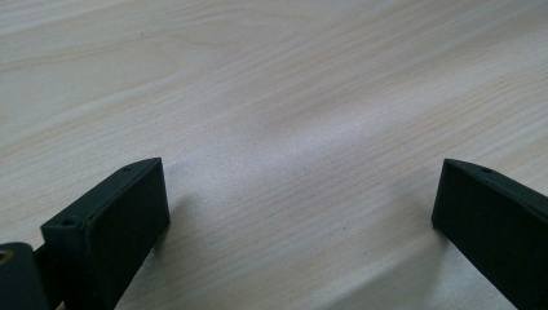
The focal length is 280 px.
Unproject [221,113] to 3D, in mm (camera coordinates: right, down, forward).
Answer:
(-22, -18, 119)

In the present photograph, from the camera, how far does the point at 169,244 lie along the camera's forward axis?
0.096m

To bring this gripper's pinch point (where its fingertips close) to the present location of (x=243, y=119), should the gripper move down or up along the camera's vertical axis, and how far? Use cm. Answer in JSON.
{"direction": "up", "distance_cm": 2.2}

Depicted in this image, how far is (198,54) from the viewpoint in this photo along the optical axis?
13.4 cm

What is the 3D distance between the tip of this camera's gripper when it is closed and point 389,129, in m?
0.042

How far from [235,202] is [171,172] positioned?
0.028 metres

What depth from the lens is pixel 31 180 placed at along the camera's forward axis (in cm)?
10.6

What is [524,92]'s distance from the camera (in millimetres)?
124

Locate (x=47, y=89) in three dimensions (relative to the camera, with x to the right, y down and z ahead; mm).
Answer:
(-102, -29, 125)

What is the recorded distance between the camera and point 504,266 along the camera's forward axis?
66 millimetres

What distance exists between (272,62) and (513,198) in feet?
0.338

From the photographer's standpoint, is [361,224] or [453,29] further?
[453,29]

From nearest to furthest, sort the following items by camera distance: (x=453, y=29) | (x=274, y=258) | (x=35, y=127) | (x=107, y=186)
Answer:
(x=107, y=186)
(x=274, y=258)
(x=35, y=127)
(x=453, y=29)

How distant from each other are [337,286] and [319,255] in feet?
0.036

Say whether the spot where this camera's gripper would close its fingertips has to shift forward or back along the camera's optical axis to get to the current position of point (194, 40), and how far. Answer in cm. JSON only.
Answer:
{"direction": "forward", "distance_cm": 2.4}

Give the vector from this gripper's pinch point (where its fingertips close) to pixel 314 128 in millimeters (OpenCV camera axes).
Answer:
(7, -19, 3)

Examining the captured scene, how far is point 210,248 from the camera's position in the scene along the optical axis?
0.096 metres

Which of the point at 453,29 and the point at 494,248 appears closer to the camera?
the point at 494,248

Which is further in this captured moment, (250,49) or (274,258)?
(250,49)

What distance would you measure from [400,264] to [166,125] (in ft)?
0.337

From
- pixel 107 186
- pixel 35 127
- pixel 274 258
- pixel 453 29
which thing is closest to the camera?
pixel 107 186

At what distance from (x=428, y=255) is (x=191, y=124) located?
101 mm

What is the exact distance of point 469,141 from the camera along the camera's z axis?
114 millimetres

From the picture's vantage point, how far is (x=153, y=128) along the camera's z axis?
116 mm

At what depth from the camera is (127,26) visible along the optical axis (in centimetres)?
14.2

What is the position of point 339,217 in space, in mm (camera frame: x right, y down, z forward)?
(23, 22, 100)

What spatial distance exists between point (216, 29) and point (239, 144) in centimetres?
6.7
